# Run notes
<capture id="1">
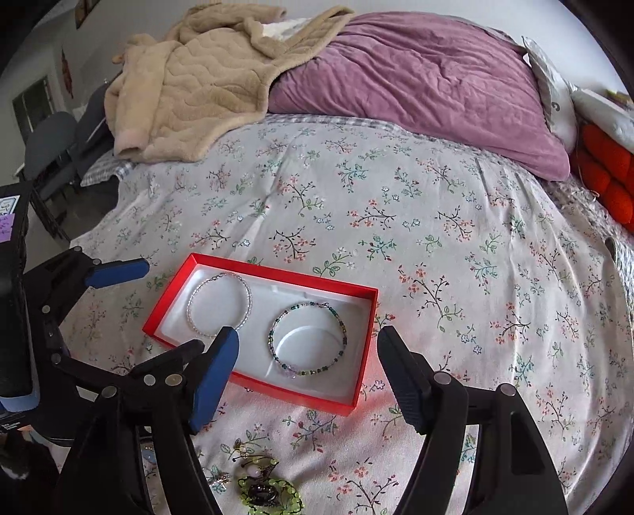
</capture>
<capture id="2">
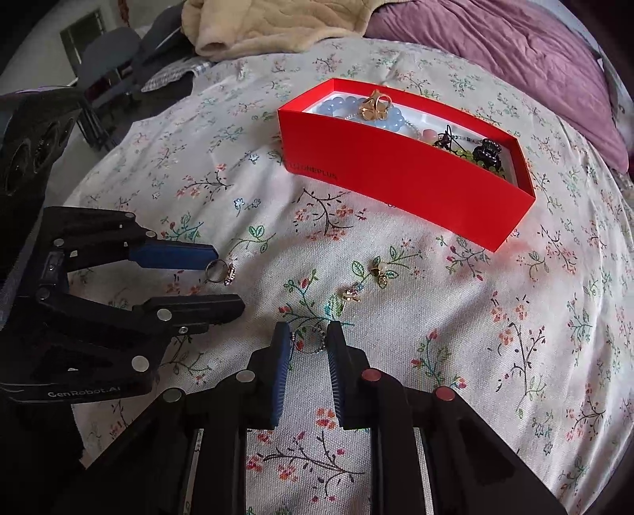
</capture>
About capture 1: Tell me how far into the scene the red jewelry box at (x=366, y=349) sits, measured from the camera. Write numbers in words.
Fifteen centimetres
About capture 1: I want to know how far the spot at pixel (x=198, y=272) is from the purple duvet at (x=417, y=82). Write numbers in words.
Fifty-eight centimetres
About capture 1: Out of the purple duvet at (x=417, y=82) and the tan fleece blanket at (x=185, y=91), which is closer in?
The purple duvet
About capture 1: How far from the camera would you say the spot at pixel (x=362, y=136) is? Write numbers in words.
Thirty-eight centimetres
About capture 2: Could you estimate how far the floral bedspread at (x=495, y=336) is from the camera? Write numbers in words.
Eleven centimetres
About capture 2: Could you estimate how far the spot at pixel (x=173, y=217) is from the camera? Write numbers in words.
Eighteen centimetres
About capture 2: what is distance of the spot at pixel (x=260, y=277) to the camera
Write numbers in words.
Fifteen centimetres
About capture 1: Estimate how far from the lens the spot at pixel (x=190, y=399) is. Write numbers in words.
Six centimetres
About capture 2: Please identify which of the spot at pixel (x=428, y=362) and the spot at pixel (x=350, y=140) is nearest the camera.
The spot at pixel (x=428, y=362)
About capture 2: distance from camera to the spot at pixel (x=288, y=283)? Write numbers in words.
Fourteen centimetres
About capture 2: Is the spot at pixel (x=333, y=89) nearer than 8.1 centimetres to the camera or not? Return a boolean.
False
